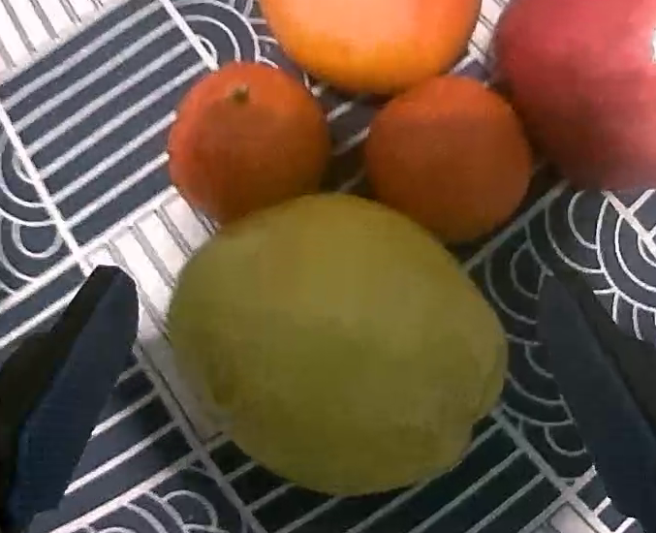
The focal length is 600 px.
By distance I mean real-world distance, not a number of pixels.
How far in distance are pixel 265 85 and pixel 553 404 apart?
12.3 centimetres

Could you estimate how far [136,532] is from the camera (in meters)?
0.158

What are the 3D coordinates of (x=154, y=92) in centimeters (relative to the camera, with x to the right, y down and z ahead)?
(-5.9, -5.7, 19.1)

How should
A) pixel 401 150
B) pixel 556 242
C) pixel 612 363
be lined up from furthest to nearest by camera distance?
pixel 556 242 > pixel 401 150 > pixel 612 363

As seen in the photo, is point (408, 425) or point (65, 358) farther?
point (408, 425)

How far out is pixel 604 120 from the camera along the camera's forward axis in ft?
0.424

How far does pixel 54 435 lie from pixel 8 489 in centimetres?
1.5

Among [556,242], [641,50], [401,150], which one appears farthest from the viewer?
[556,242]

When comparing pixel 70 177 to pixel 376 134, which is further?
pixel 70 177

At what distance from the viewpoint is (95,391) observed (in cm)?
9.9

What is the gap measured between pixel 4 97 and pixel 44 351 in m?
0.143

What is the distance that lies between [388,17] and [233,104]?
4.5cm

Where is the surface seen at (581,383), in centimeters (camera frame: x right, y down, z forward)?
(4.3, 2.2, 9.6)

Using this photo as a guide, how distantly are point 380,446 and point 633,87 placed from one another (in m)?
0.097

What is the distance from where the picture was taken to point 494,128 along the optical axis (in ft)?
0.471

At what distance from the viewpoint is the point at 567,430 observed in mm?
164

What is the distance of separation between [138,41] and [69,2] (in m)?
0.035

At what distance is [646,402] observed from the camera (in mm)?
78

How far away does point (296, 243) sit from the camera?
5.02 inches

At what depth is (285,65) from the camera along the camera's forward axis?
190 mm

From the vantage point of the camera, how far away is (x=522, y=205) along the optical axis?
0.588 feet

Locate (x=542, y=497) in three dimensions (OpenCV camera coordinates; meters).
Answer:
(0.060, 0.070, 0.159)

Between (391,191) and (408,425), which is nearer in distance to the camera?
(408,425)
